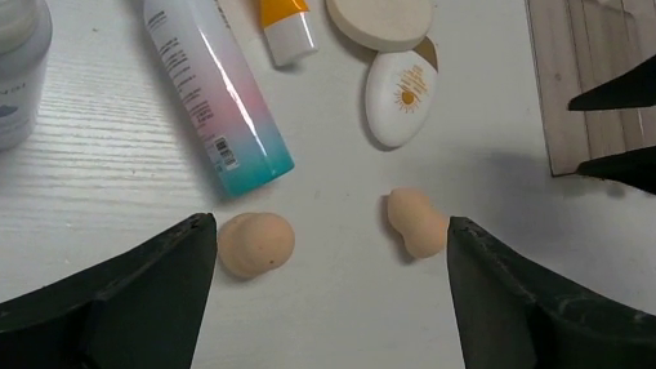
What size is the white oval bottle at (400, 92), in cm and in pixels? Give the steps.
Actual size: about 7.4 cm
Opposite edges: (397, 146), (403, 51)
Size in the image = sqrt((403 - 397)^2 + (146 - 51)^2) = 95 px
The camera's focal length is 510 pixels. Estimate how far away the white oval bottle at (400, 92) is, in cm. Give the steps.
Distance from the camera = focal length * actual size / size in the image = 510 * 7.4 / 95 = 39.7 cm
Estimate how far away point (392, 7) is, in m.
0.391
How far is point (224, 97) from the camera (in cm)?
28.8
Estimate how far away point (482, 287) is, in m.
0.108
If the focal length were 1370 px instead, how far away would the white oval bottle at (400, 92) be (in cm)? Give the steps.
Distance from the camera = focal length * actual size / size in the image = 1370 * 7.4 / 95 = 106.7 cm
